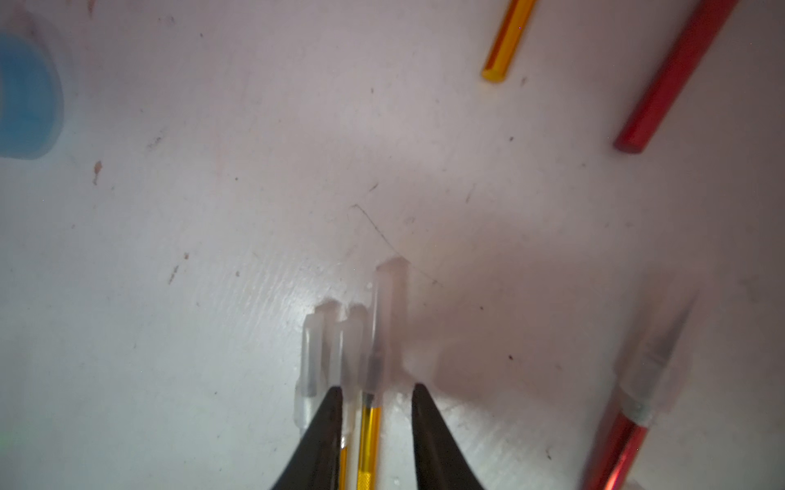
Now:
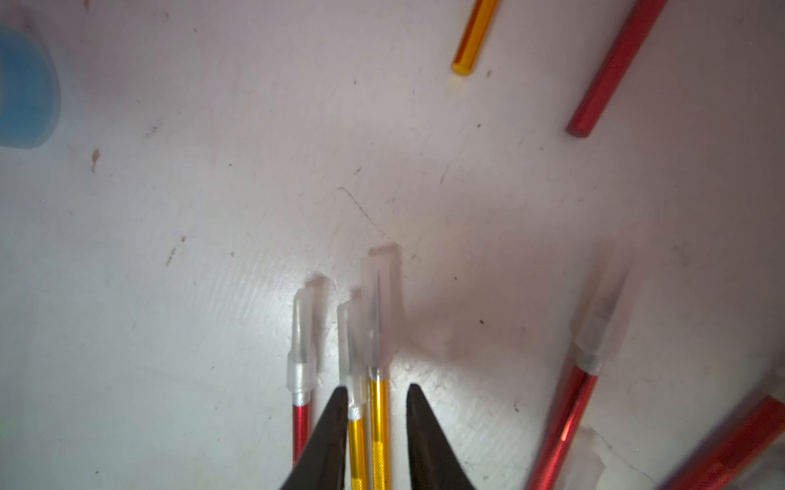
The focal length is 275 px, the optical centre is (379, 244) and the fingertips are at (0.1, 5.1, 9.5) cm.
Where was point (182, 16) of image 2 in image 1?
[187, 18]
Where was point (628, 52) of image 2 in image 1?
[690, 59]
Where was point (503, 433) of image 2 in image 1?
[533, 482]
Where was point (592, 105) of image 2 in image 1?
[645, 117]
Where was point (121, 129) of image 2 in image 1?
[124, 140]
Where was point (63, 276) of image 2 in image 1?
[64, 292]
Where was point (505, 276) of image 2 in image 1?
[538, 307]
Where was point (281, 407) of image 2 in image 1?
[287, 440]
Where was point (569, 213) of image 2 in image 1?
[615, 239]
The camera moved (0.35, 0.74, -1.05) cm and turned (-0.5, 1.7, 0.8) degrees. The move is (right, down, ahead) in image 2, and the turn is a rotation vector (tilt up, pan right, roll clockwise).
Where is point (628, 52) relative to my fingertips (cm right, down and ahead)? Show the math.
In image 1: (690, 59)
Lens distortion: small
Without the rotation = (690, 59) rotated by (0.5, -1.7, -0.8) degrees = (671, 57)
Shift in x = 671 - 628 = 43 px
Pixels from centre = 671 - 379 = 292 px
Depth = (focal length * move right - pixels from centre * move ahead) / shift = (275 * 0.35 - 292 * (-1.05)) / 43 = (96.25 - (-306.6)) / 43 = 402.85 / 43 = 9.4 cm
Right of the camera ~ 8.6 cm
Down from the camera ~ -6.1 cm
From the fingertips = (right, down, depth) - fingertips = (8.6, -6.1, 9.4) - (0.1, 5.1, 9.5) = (8.5, -11.2, -0.1) cm
If I closed now, would that point be between the fingertips? no
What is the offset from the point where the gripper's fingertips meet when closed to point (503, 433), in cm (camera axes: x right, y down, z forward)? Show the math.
In image 1: (533, 482)
Lens distortion: small
Without the rotation = (533, 482) rotated by (0.5, -1.7, -0.8) degrees = (525, 472)
Shift in y = 472 - 433 = 39 px
Pixels from centre = 472 - 244 = 228 px
Depth = (focal length * move down - pixels from centre * move ahead) / shift = (275 * 0.74 - 228 * (-1.05)) / 39 = (203.5 - (-239.4)) / 39 = 442.9 / 39 = 11.4 cm
Right of the camera ~ 5.2 cm
Down from the camera ~ 7.4 cm
From the fingertips = (right, down, depth) - fingertips = (5.2, 7.4, 11.4) - (0.1, 5.1, 9.5) = (5.1, 2.3, 1.9) cm
If I closed now, would that point be between the fingertips? no
